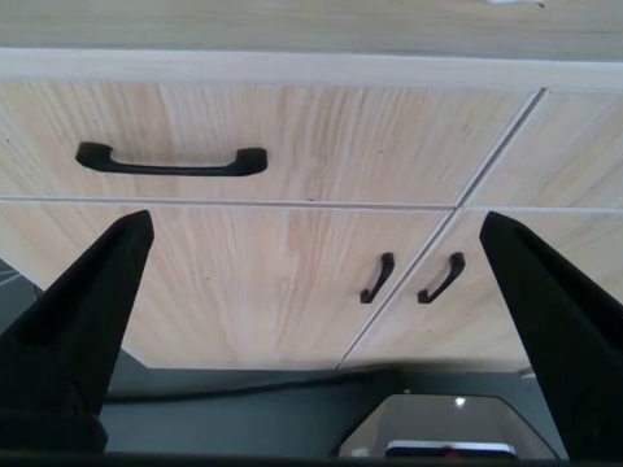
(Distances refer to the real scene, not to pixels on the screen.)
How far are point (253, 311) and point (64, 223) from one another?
0.28m

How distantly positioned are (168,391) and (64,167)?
0.75m

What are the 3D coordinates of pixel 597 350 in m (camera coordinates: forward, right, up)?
(0.085, 0.054, -0.022)

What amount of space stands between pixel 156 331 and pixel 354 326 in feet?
1.02

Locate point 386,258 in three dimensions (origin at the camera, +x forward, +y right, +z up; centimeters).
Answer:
(43.7, 7.4, -2.5)

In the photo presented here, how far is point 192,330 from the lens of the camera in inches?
26.08

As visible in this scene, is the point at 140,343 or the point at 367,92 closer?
the point at 367,92

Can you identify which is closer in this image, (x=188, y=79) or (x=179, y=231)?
(x=188, y=79)

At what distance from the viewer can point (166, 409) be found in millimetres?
916

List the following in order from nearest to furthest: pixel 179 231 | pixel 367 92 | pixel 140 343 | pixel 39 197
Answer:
pixel 367 92, pixel 39 197, pixel 179 231, pixel 140 343

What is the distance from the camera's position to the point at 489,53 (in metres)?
0.23

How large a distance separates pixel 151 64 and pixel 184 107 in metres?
0.03

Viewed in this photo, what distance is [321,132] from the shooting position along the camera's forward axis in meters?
0.28

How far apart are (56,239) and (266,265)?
20.5cm

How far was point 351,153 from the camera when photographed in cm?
29.8

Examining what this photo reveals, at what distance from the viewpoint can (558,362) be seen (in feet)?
0.32

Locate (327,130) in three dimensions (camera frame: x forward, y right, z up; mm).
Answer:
(278, 10, 66)

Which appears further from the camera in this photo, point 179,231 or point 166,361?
point 166,361

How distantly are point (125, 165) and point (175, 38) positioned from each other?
0.10 meters

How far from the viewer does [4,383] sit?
0.227 feet

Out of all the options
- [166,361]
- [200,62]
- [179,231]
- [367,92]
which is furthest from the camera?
[166,361]

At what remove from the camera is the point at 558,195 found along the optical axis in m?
0.35

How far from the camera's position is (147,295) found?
53.0 cm
